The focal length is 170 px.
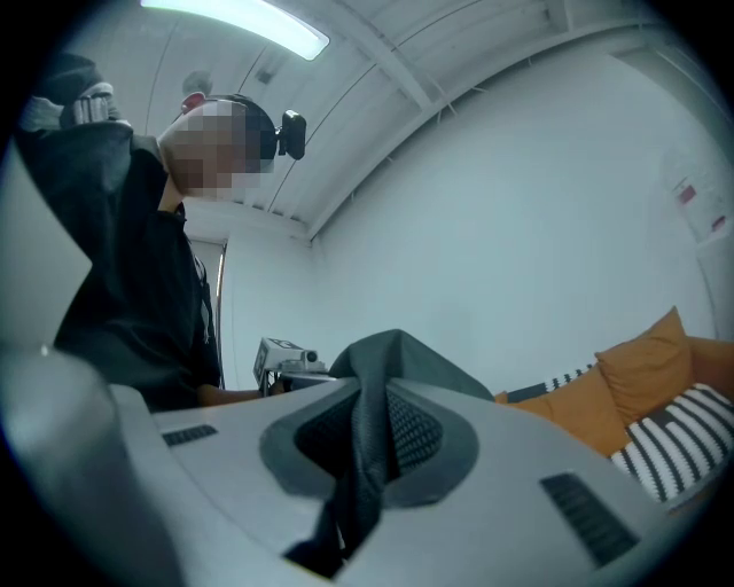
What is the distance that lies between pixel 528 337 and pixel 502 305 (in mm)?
204

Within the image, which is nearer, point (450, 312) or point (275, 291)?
point (450, 312)

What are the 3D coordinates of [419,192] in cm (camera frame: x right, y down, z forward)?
(36.7, -73.7, 114.1)

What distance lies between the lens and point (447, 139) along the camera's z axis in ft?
3.251

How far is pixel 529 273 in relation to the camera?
2.207ft

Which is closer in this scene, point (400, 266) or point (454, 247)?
point (454, 247)

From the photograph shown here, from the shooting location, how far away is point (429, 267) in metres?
1.048

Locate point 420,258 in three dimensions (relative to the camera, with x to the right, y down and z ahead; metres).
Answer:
(0.336, -0.223, 1.100)

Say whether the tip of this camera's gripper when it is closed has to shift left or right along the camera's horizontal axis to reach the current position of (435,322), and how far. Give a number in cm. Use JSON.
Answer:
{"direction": "right", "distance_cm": 40.1}

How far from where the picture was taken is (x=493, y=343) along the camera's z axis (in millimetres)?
757

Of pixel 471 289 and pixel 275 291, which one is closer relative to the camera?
pixel 471 289

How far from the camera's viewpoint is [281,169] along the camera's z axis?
4.118 feet

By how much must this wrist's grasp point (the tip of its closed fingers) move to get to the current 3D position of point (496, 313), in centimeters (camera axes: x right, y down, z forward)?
(65.7, 5.6, 66.3)

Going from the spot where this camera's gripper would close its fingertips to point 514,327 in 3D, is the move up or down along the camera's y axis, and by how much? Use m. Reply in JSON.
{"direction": "down", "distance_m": 0.120}

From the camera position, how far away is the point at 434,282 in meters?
1.020

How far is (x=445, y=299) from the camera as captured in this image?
0.960 metres

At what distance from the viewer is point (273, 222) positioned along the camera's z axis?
1.628 m

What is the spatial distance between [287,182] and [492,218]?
5.579 ft

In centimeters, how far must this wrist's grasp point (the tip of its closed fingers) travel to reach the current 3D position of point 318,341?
161.6

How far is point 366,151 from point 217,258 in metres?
1.709

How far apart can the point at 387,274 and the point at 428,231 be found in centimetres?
42.2

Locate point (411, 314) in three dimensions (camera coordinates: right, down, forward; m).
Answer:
(0.272, 0.145, 1.098)

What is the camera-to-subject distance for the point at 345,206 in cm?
168.6

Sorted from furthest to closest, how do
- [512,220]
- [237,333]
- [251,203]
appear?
1. [251,203]
2. [237,333]
3. [512,220]

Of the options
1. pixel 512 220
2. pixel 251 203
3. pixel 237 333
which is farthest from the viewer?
pixel 251 203

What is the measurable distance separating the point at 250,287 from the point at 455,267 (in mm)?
1575

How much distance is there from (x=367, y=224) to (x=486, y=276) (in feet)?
3.423
